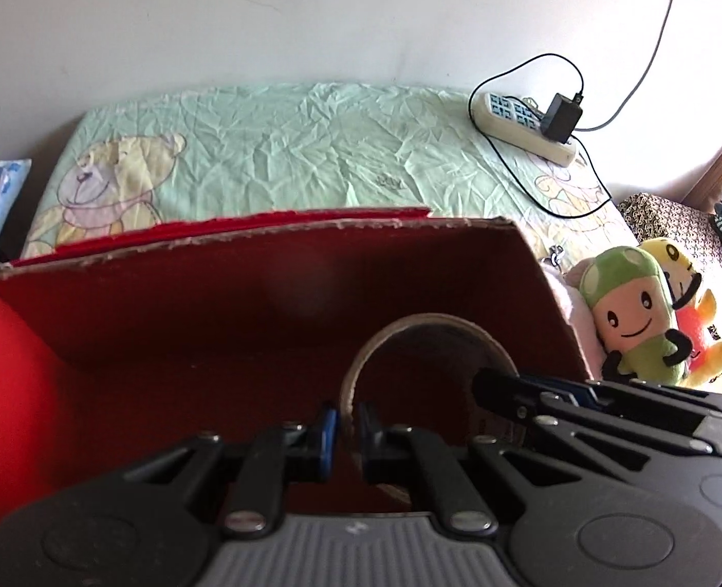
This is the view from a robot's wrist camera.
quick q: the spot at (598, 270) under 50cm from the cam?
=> yes
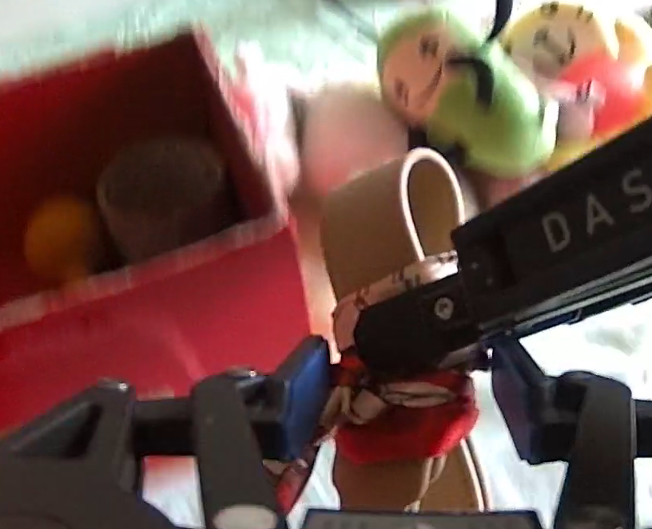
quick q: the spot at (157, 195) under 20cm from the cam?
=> no
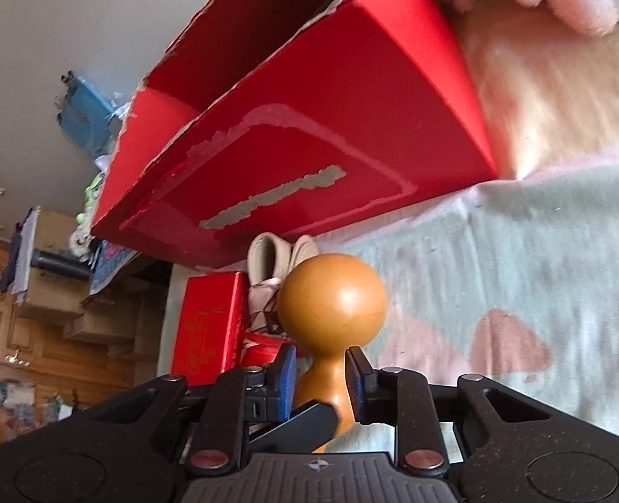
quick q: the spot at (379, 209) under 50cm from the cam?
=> yes
